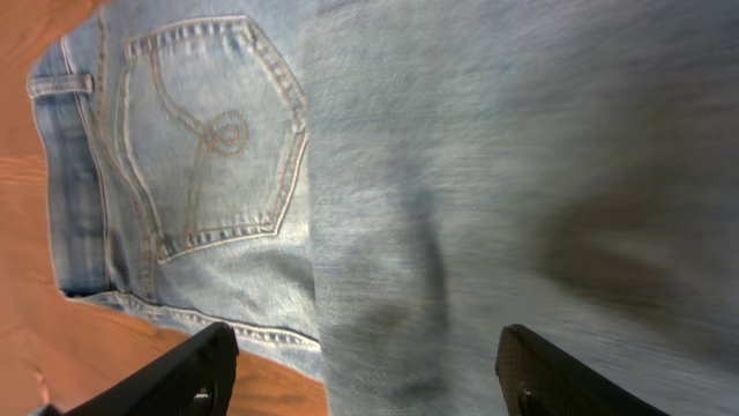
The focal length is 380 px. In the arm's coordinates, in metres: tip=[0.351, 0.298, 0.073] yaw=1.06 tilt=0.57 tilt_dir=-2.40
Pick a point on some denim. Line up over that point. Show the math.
Denim: at (278, 221)
Going straight down, the gripper lands at: (452, 259)
Error right in the picture ≈ -0.101 m
Error up in the picture ≈ -0.003 m
Picture right, in the arm's axes = (cos(yaw), sin(yaw)) = (cos(1.06), sin(1.06)) = (0.489, 0.872)
Picture up, in the arm's axes = (-sin(yaw), cos(yaw)) = (-0.872, 0.489)
Move = error right · picture right + error up · picture up = -0.101 · (0.489, 0.872) + (-0.003) · (-0.872, 0.489) = (-0.047, -0.090) m
Goal = tip + move = (0.351, 0.298) + (-0.047, -0.090) = (0.304, 0.208) m
Distance to move = √((-0.047)² + (-0.090)²) = 0.102 m
Lined up before the move (within 0.02 m)? 0.102 ≥ 0.02, so no
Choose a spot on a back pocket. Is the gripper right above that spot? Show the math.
Back pocket: at (211, 151)
Going straight down, the gripper lands at: (452, 259)
Error right in the picture ≈ -0.149 m
Error up in the picture ≈ 0.032 m
Picture right, in the arm's axes = (cos(yaw), sin(yaw)) = (cos(1.06), sin(1.06)) = (0.489, 0.872)
Picture up, in the arm's axes = (-sin(yaw), cos(yaw)) = (-0.872, 0.489)
Move = error right · picture right + error up · picture up = -0.149 · (0.489, 0.872) + 0.032 · (-0.872, 0.489) = (-0.101, -0.114) m
Goal = tip + move = (0.351, 0.298) + (-0.101, -0.114) = (0.250, 0.184) m
Distance to move = √((-0.101)² + (-0.114)²) = 0.152 m
Lined up (within 0.02 m)? 0.152 ≥ 0.02, so no
